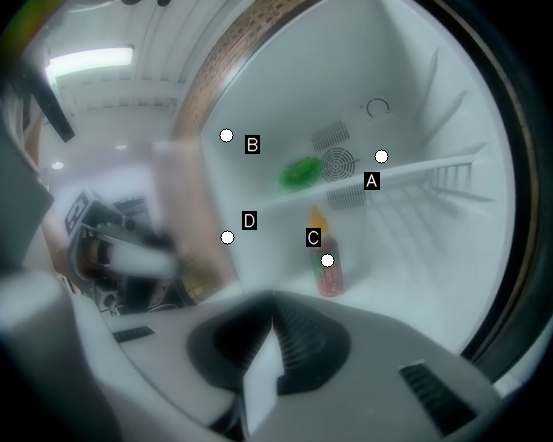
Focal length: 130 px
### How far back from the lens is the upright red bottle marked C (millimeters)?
223

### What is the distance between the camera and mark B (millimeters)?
266

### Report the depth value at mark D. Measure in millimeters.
274

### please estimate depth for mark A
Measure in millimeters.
210

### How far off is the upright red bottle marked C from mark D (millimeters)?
205

